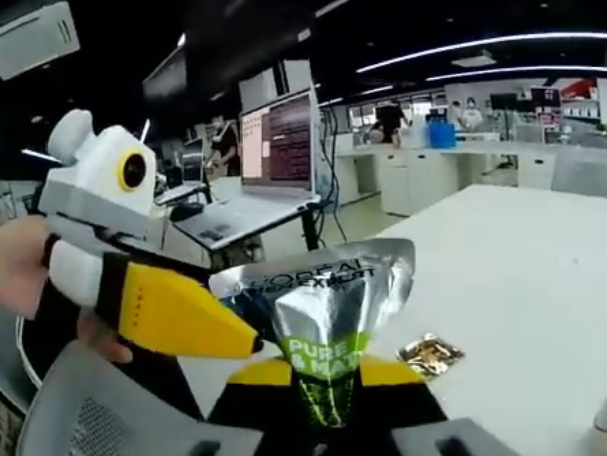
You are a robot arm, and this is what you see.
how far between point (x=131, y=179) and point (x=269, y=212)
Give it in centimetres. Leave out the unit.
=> 43.7
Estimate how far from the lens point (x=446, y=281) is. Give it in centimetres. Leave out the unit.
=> 44.1
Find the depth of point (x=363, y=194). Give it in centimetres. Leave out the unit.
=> 400.3
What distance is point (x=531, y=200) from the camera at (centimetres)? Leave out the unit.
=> 72.2
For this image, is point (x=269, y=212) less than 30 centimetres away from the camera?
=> no
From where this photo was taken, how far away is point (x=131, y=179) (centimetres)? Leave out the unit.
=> 15.8
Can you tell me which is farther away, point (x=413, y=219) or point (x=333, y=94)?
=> point (x=333, y=94)
